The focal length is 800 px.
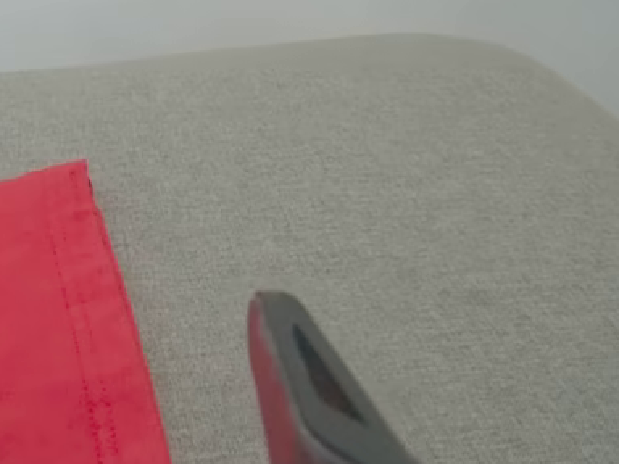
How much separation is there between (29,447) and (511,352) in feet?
0.462

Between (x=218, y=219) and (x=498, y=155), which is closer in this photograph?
(x=218, y=219)

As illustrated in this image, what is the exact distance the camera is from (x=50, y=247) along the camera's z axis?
25.3 cm

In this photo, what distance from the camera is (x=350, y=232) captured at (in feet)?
0.928

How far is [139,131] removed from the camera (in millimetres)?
324

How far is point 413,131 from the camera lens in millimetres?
352

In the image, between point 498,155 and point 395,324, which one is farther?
point 498,155

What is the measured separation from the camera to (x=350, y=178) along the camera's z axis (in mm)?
314

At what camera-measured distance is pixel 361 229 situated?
28.5 centimetres

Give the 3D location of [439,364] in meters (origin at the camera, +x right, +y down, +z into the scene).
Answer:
(0.035, 0.038, 0.237)

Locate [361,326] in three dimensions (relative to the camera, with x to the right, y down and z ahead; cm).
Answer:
(1.4, 2.8, 24.4)

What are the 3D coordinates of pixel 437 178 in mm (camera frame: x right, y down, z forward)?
(46, -20, 322)

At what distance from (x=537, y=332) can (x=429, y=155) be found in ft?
0.336

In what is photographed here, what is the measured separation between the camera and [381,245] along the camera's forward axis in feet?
0.915

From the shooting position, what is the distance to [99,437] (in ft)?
0.624

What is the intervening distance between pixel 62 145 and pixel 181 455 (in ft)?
0.530

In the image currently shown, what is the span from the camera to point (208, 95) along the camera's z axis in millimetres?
359

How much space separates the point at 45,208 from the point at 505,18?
1.540 feet

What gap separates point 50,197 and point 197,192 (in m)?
0.054

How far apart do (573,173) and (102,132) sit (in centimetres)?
18.4
